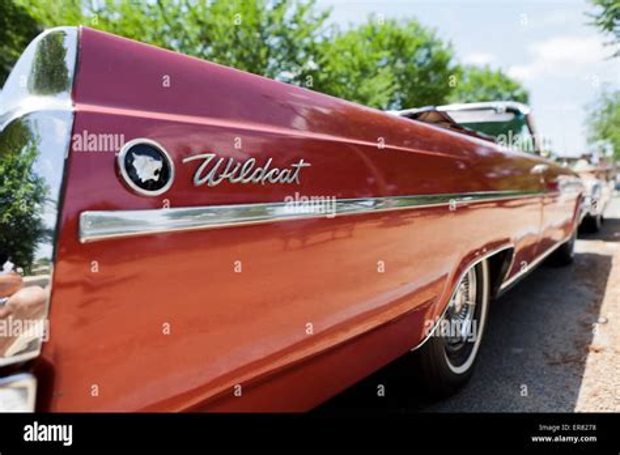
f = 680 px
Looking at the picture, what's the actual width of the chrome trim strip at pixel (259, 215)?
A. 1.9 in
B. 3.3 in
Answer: A
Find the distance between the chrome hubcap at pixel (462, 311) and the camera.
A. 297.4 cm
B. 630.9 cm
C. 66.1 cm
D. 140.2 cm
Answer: A
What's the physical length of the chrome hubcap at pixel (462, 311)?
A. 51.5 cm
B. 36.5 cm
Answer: B
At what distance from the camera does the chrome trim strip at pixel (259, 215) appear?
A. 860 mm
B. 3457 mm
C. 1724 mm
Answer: C
